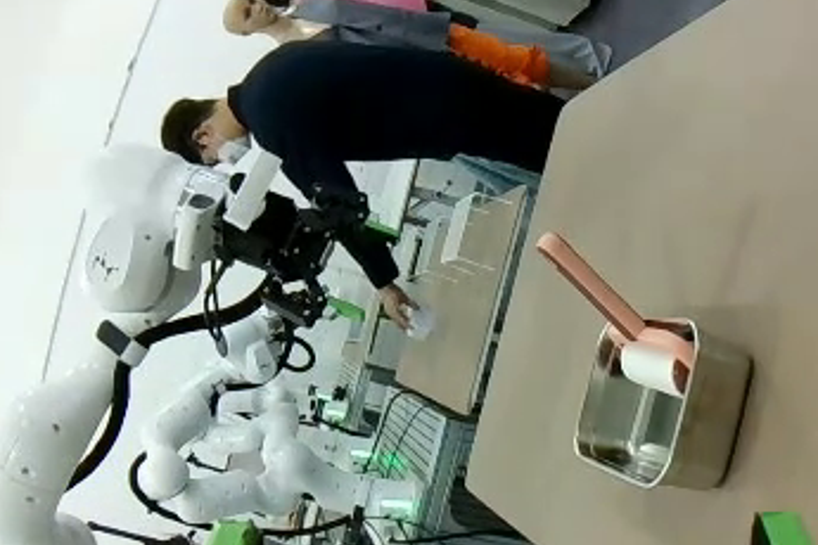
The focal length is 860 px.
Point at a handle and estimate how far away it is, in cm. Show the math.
Location: (567, 261)
Opposite edges: (542, 236), (638, 332)
Apparent span = √((638 - 542)² + (332 - 236)²) = 136 px
Real span ≈ 10.7 cm
Depth = focal length × real span / apparent span = 860 × 10.7 / 136 = 67.7 cm
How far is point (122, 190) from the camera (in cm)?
81.4
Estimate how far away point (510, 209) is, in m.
2.149
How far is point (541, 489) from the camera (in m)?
0.937
